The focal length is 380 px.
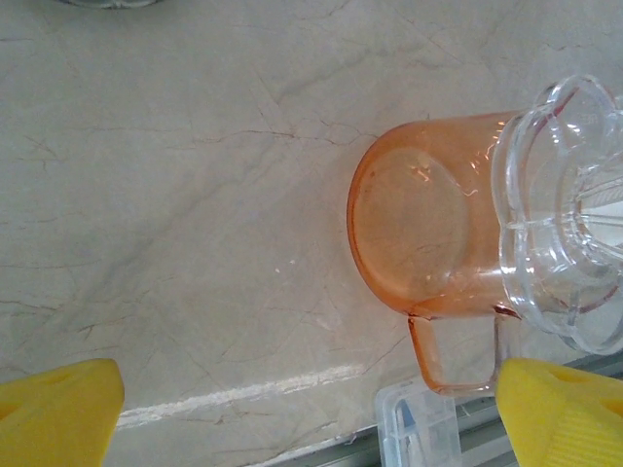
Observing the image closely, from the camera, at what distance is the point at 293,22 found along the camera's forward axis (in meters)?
0.19

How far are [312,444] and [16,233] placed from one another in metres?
0.16

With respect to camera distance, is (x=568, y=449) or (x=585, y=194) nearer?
(x=568, y=449)

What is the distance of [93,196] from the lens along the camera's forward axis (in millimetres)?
146

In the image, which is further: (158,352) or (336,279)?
(336,279)

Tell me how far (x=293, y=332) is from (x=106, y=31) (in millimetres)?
150

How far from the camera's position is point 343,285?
19.5 centimetres

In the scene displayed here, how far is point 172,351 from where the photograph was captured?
6.19 inches

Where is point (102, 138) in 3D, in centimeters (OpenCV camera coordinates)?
(-7.9, -3.8, 14.8)

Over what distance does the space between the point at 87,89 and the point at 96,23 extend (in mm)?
27

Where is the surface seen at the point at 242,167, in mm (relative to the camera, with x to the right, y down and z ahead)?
(-29, -30, 173)

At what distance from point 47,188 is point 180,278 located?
0.195 feet

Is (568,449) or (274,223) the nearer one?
(568,449)

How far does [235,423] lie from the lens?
0.17 m

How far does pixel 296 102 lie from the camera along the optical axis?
0.19 meters

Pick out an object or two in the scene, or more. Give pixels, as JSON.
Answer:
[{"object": "clear dripper", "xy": [569, 214]}]

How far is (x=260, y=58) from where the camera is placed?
0.587ft

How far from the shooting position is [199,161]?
16.5 cm
